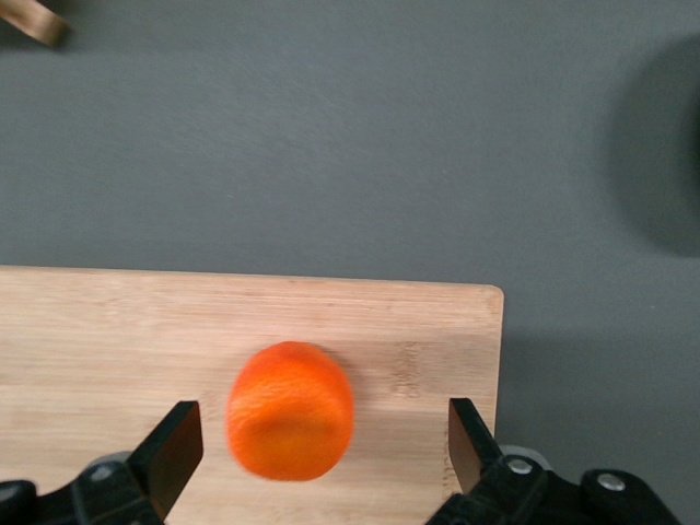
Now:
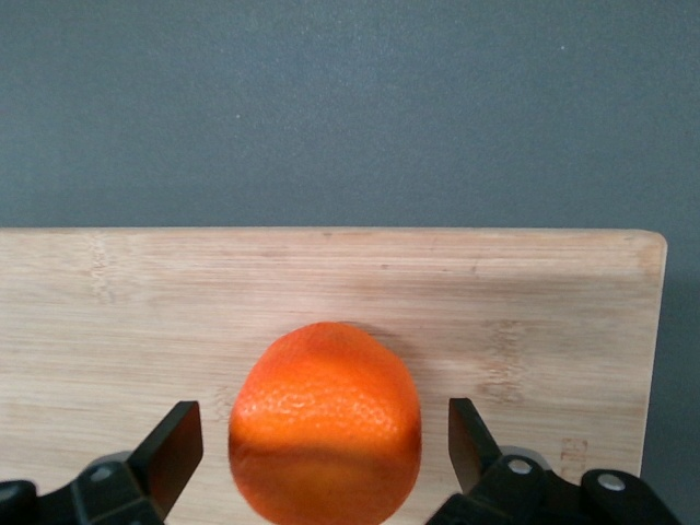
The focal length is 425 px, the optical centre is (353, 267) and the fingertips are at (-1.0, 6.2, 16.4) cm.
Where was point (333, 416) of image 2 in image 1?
[300, 396]
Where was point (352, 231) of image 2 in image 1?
[310, 280]
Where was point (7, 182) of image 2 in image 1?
[33, 232]
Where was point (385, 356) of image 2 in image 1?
[331, 363]
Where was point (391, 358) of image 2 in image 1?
[334, 366]
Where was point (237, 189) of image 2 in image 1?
[225, 247]
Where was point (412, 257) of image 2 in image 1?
[349, 299]
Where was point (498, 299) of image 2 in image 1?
[404, 327]
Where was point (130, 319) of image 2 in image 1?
[135, 340]
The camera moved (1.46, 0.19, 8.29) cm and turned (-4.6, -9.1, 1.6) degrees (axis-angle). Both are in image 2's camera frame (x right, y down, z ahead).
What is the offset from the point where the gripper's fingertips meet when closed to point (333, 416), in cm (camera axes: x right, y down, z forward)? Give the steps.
In image 1: (300, 396)
Lens distortion: small
With the camera's turn undone = (300, 396) rotated by (4.6, 9.1, -1.6) degrees = (371, 359)
Shift in y = 359 - 416 = -57 px
Pixels from centre = 359 - 267 = 92 px
Depth = (focal length * move down - pixels from centre * move ahead) / shift = (425 * 0.19 - 92 * 8.29) / (-57) = (80.75 - 762.68) / (-57) = -681.93 / (-57) = 12.0 cm
Right of the camera = (x - centre x) * depth / focal length = (333 - 353) * 12.0 / 425 = -0.6 cm
Down from the camera = (y - centre y) * depth / focal length = (416 - 267) * 12.0 / 425 = 4.2 cm
From the fingertips = (right, down, depth) - fingertips = (-0.6, 4.2, 12.0) - (-1.0, 6.2, 16.4) = (0.4, -2.0, -4.4) cm
Between the fingers? no
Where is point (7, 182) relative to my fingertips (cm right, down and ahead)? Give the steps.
In image 1: (33, 232)
Lens distortion: small
With the camera's turn undone = (33, 232) rotated by (4.6, 9.1, -1.6) degrees = (125, 210)
Shift in x = 125 - 7 = 118 px
Pixels from centre = 125 - 353 = -228 px
Depth = (focal length * move right - pixels from centre * move ahead) / shift = (425 * 1.46 - (-228) * 8.29) / 118 = (620.5 - (-1890.12)) / 118 = 2510.62 / 118 = 21.3 cm
Right of the camera ≈ -17.5 cm
Down from the camera ≈ -4.3 cm
From the fingertips = (right, down, depth) - fingertips = (-17.5, -4.3, 21.3) - (-1.0, 6.2, 16.4) = (-16.5, -10.5, 4.9) cm
Between the fingers? no
